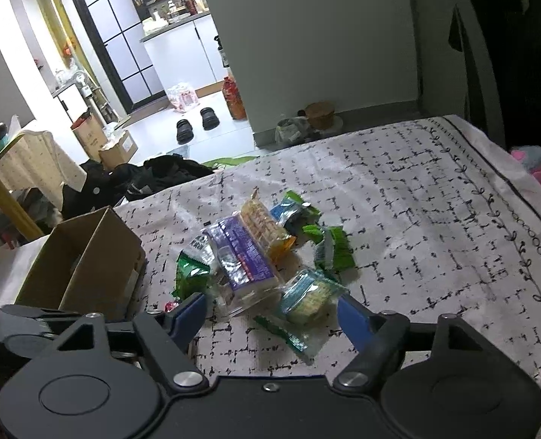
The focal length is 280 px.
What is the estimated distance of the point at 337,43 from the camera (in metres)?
1.107

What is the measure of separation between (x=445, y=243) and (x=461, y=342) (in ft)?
0.717

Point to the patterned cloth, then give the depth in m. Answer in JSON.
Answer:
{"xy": [433, 223], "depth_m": 0.274}

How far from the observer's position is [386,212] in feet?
1.015

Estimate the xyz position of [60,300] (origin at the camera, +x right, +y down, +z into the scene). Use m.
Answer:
(-0.338, 0.126, 0.347)

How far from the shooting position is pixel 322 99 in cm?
131.0

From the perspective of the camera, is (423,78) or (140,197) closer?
(140,197)

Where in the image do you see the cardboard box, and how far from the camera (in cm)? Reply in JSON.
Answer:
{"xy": [87, 265], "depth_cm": 27.9}

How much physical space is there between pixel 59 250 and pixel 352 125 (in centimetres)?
132.9

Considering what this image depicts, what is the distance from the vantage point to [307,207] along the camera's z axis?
34.8cm

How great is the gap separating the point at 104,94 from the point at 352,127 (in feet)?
9.324

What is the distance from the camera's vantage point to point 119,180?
1.413 m

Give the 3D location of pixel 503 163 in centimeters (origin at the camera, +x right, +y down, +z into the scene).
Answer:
(31.8, -8.1, 28.3)

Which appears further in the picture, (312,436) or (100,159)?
(100,159)

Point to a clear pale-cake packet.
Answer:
(307,297)

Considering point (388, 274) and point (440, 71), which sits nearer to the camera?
point (388, 274)

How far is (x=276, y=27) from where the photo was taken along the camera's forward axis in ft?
3.436

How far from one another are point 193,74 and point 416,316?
8.544ft

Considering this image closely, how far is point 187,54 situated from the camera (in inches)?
83.06

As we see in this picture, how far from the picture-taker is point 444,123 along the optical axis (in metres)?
0.397
